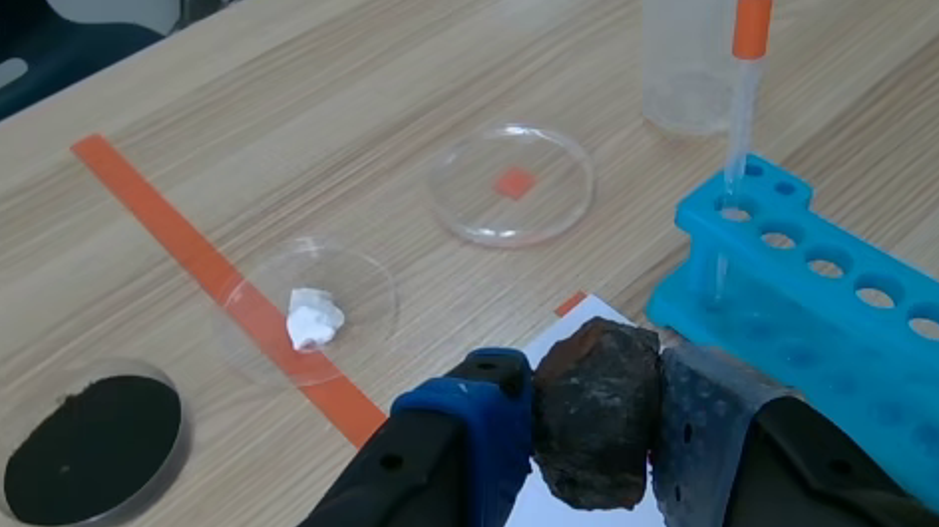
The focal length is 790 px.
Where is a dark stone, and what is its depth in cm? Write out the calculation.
Location: (597, 384)
Edge pixels: (596, 319), (596, 508)
Size in the image = 508 - 319 = 189 px
Actual size ≈ 3.6 cm
Depth = focal length × actual size / size in the image = 790 × 3.6 / 189 = 15.0 cm
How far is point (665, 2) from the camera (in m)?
0.391
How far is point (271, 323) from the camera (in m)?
0.387
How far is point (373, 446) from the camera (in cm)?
10.8
